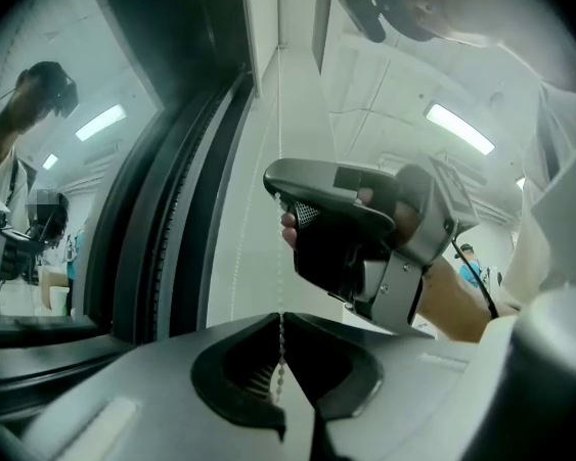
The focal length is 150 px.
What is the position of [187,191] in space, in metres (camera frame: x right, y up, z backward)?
(-0.161, 0.065, -0.220)

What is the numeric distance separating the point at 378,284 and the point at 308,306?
17.3 centimetres

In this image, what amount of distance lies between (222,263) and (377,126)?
85.10 inches

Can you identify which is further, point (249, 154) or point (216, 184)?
point (249, 154)

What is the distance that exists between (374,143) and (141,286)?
2.427 meters

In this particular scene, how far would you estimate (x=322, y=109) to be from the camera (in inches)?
15.33

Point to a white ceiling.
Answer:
(366, 92)

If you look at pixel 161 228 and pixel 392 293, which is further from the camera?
pixel 161 228

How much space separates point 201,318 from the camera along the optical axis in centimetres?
19.9

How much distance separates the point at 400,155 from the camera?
1.857m

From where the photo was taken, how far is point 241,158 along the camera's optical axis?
32.2 cm

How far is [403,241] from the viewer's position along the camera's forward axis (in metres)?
0.085

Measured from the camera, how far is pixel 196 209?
0.785 ft

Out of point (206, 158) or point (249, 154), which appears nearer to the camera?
point (206, 158)

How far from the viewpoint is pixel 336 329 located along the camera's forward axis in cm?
7.1

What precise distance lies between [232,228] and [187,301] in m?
0.145

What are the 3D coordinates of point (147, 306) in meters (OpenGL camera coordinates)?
(-0.191, -0.101, -0.150)

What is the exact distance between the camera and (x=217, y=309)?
8.95 inches
